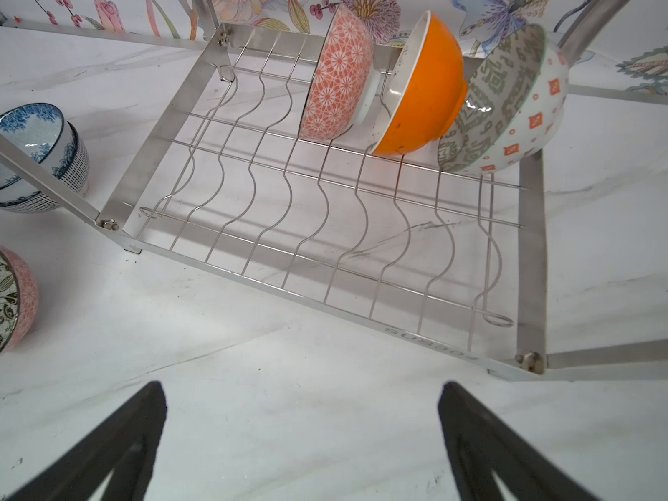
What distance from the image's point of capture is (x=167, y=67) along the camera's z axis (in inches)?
15.40

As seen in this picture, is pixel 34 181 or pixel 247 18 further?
pixel 247 18

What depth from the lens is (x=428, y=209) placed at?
31.5 cm

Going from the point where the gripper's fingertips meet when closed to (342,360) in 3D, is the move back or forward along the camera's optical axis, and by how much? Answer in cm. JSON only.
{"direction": "forward", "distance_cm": 16.4}

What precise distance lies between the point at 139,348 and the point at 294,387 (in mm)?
154

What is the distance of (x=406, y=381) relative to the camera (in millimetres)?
257

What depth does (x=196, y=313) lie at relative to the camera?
267mm

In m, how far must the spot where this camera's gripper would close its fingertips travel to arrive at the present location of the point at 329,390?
0.168

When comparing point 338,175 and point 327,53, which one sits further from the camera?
point 338,175

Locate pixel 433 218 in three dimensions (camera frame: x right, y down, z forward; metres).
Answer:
(0.103, -0.033, 0.312)

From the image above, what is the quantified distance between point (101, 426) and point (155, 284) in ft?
0.795

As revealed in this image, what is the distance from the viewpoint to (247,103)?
363mm

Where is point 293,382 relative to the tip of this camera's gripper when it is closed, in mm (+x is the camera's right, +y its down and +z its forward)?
(-26, 62, 155)

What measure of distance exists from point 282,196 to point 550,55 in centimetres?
24.2

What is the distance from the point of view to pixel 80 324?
25.6cm

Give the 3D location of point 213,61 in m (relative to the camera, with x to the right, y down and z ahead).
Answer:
(-0.151, -0.219, 0.325)

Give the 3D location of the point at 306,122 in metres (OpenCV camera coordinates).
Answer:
(-0.027, -0.111, 0.254)

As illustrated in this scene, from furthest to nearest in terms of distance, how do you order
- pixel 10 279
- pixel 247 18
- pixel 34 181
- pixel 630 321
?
pixel 247 18
pixel 630 321
pixel 10 279
pixel 34 181

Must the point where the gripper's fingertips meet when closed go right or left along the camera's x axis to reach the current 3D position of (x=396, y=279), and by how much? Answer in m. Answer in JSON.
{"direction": "right", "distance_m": 0.071}

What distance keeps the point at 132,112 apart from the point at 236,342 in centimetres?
33.7

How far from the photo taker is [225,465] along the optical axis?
0.226 m

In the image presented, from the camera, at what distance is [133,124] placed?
0.349m

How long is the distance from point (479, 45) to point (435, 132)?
0.259 metres

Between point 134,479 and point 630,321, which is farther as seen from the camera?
point 630,321

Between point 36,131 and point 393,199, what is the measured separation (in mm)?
414

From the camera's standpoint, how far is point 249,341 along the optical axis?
261 millimetres

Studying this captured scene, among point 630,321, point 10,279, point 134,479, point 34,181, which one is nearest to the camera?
point 134,479
